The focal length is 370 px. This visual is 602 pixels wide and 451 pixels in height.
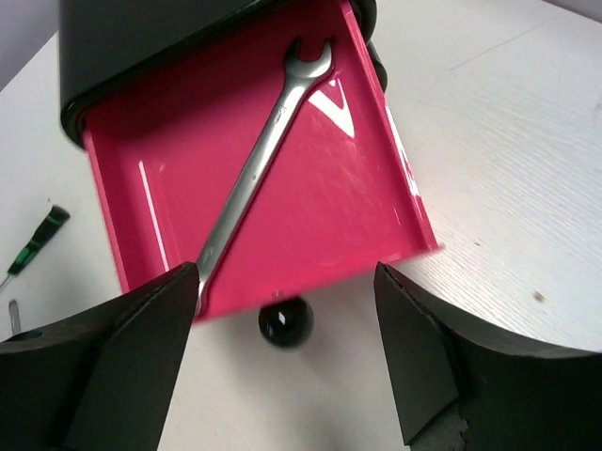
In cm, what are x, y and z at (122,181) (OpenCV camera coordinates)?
(-11.1, -3.1, 22.7)

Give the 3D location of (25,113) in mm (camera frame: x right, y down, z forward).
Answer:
(-395, -170, 523)

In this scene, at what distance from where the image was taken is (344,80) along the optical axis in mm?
199

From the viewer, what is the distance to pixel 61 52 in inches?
8.62

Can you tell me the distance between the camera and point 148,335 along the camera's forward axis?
0.329 ft

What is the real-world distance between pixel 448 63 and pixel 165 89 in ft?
0.851

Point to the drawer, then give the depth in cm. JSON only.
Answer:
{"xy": [357, 169], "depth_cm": 19.5}

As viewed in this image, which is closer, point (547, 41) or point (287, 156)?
point (287, 156)

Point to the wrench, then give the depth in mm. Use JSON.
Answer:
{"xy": [259, 160], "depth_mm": 207}

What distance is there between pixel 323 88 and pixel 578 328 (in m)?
0.236

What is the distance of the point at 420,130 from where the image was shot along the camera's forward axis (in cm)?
32.9

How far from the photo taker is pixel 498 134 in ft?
1.004

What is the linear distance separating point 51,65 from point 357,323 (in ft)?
1.884

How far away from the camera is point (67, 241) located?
423 mm

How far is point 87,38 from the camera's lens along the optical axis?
210 millimetres

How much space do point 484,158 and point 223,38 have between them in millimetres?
228

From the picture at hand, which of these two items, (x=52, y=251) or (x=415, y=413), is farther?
(x=52, y=251)

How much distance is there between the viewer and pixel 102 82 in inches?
7.67

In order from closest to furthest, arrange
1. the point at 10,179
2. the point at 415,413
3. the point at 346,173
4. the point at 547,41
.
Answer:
the point at 415,413, the point at 346,173, the point at 547,41, the point at 10,179
